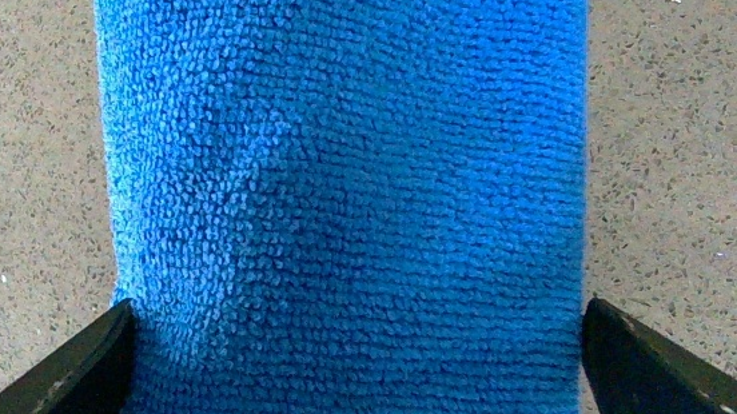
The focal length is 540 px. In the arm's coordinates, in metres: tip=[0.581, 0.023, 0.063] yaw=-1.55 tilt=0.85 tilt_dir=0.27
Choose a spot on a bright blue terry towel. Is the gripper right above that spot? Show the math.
Bright blue terry towel: pixel (343, 63)
Spot straight below the gripper: (355, 320)
Gap right in the image ≈ 0.003 m
Gap up in the image ≈ 0.038 m
Image right, in the arm's axes = (cos(yaw), sin(yaw)) = (cos(-1.55), sin(-1.55)) = (0.021, -1.000)
Image up, in the arm's axes = (-sin(yaw), cos(yaw)) = (1.000, 0.021)
Move = gap right × image right + gap up × image up = 0.003 × (0.021, -1.000) + 0.038 × (1.000, 0.021) = (0.038, -0.002) m
Target = tip + move = (0.581, 0.023) + (0.038, -0.002) = (0.619, 0.021) m
Length of the move = √(0.038² + (-0.002)²) = 0.038 m
Lined up (within 0.02 m)? 0.038 ≥ 0.02, so no
